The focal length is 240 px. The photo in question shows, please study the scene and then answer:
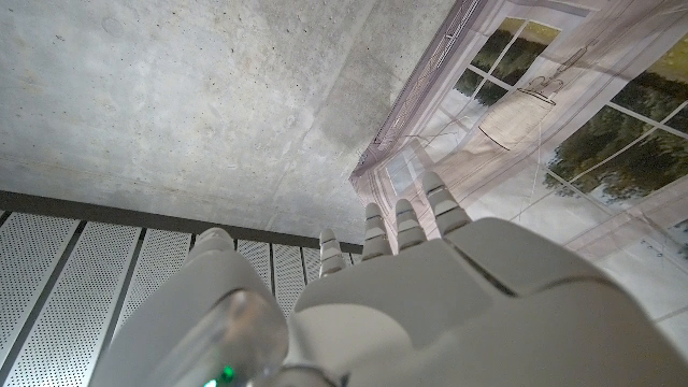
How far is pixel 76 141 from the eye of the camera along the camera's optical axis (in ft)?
2.759

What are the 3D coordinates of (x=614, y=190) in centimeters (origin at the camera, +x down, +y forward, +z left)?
(-1.2, 35.8, -41.2)

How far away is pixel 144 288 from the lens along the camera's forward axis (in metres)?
0.931

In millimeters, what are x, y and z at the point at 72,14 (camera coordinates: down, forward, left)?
(-452, 637, 708)

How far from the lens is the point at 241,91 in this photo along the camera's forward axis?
0.868m

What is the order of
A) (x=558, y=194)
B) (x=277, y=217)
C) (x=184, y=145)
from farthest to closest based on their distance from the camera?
1. (x=277, y=217)
2. (x=184, y=145)
3. (x=558, y=194)

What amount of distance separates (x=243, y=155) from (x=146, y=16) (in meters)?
0.487

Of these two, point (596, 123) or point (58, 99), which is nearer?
point (596, 123)

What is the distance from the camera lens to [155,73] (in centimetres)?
76.8

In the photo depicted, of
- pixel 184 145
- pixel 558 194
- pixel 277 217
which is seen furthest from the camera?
pixel 277 217

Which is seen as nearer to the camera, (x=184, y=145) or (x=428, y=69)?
(x=428, y=69)

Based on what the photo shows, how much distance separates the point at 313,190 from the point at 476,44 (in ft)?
2.874

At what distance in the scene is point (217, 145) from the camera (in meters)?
0.983

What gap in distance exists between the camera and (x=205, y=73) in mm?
803

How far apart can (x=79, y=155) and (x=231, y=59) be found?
2.159 ft

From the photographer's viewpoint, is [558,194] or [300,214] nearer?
[558,194]

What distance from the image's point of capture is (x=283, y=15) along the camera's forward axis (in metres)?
0.748

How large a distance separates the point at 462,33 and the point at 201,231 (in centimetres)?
130.6

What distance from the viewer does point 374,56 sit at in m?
0.899

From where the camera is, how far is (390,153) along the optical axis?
898 millimetres

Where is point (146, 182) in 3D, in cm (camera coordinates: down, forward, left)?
(-6.8, 101.2, 81.4)

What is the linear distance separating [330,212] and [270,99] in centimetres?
70.0

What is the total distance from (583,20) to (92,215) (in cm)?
164.1
